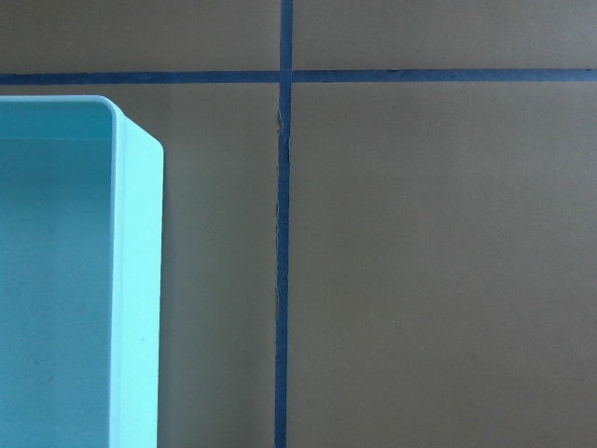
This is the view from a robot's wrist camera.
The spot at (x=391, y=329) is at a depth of 14.4 inches.
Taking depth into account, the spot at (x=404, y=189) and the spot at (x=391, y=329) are 4.7 inches apart.
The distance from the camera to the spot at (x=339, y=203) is 14.5 inches.
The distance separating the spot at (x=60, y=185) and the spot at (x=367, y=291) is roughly 11.1 inches.
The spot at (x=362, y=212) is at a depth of 14.4 inches.
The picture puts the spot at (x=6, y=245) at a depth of 15.0 inches.
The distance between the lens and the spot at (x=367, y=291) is 14.4 inches.
